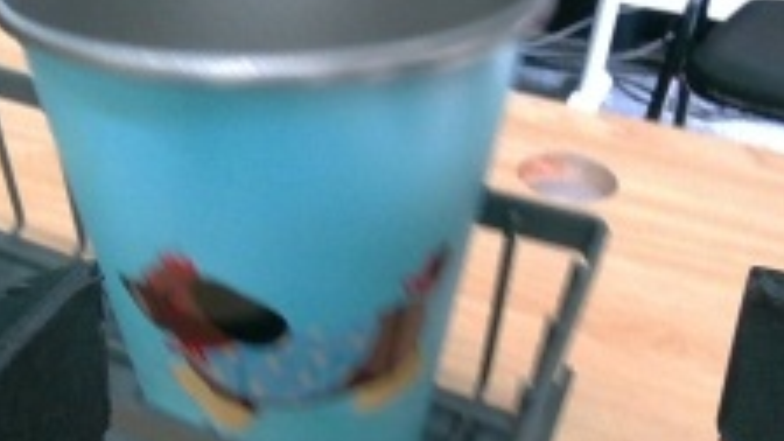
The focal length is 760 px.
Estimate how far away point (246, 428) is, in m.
0.137
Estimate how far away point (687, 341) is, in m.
0.286
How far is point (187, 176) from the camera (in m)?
0.100
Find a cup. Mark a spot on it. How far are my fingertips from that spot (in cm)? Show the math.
Where the fingertips would meet: at (398, 316), depth ≈ 11.2 cm
Cup: at (271, 40), depth ≈ 15.8 cm
Ahead = object depth - fingertip depth = 15.8 - 11.2 = 4.6 cm
Right of the fingertips ≈ -2.3 cm
Down from the fingertips ≈ -5.5 cm
Distance = √(ahead² + right² + down²) = √(4.6² + (-2.3)² + (-5.5)²) = 7.5 cm
